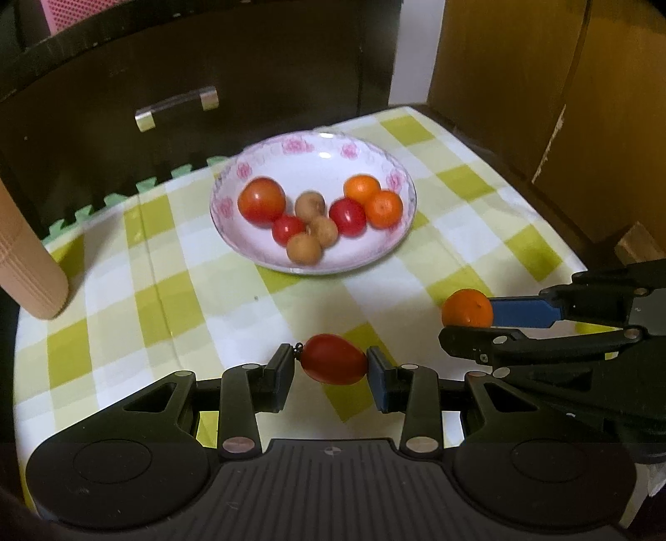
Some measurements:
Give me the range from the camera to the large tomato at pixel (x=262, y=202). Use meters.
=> 0.243m from the camera.
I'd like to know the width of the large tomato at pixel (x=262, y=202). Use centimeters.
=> I'd put it at 4.0cm.
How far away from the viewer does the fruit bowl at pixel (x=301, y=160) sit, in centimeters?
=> The depth is 31.4cm.
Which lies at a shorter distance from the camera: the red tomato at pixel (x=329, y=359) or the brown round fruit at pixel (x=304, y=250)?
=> The red tomato is closest.
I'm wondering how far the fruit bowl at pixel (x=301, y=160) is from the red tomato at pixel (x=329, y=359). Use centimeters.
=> Estimated: 24.0cm.
